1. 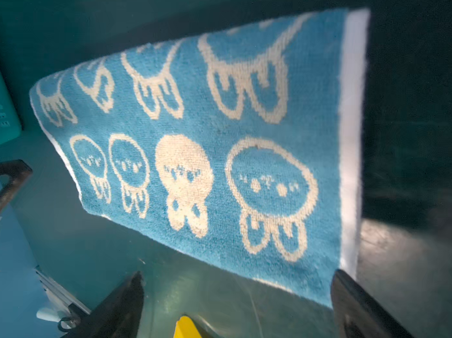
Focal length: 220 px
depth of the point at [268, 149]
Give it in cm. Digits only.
10.5
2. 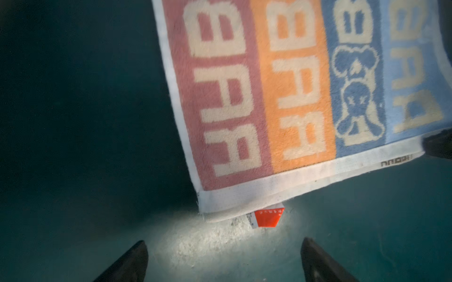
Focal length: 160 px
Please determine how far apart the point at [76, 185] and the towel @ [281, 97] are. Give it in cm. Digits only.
16.1
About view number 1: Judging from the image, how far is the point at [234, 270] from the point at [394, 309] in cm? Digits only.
8.9
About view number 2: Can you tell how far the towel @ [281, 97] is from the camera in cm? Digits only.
12.6
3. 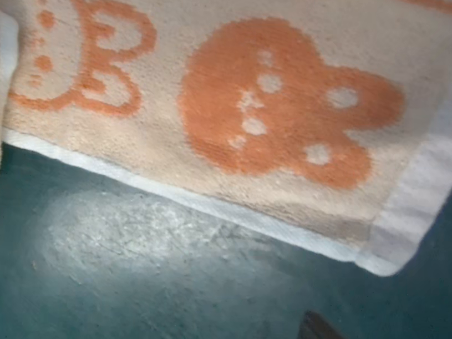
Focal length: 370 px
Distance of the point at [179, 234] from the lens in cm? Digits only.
14.8
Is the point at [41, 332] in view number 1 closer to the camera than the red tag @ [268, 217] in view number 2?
No.
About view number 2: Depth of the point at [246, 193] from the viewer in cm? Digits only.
12.5
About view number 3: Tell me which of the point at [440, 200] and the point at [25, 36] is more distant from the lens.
point at [440, 200]
